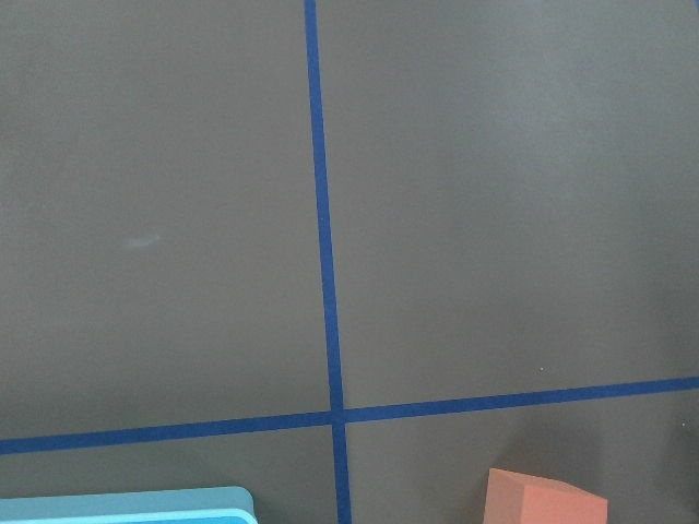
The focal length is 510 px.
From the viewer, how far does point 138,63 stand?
379 mm

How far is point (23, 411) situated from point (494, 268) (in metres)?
0.341

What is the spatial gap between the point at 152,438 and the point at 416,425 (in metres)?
0.180

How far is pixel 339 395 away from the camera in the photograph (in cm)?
35.7

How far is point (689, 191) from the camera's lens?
42.7 cm

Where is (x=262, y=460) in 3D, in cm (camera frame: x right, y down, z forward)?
(-5.9, 13.2, 34.2)

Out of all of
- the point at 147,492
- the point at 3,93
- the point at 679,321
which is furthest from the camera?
the point at 679,321

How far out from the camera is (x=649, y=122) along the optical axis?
17.06 inches

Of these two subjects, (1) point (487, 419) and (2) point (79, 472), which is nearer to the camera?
(2) point (79, 472)

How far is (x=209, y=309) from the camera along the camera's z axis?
35.4 centimetres

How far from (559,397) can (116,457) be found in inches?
12.37

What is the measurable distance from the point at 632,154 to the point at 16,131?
47.8 cm

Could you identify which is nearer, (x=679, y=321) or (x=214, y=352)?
(x=214, y=352)

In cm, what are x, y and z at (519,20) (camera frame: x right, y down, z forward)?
(14.5, -20.9, 43.4)

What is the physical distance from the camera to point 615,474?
1.233 ft

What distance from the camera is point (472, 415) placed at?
0.368 metres

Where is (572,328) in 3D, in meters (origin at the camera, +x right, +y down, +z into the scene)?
(0.172, 0.049, 0.391)

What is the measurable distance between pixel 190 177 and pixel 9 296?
14.4 cm

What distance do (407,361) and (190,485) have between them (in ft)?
0.552

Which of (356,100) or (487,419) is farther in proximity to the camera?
(356,100)

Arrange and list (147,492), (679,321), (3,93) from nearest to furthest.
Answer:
(147,492) → (3,93) → (679,321)

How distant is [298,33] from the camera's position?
40.2cm

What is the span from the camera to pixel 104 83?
1.221 feet
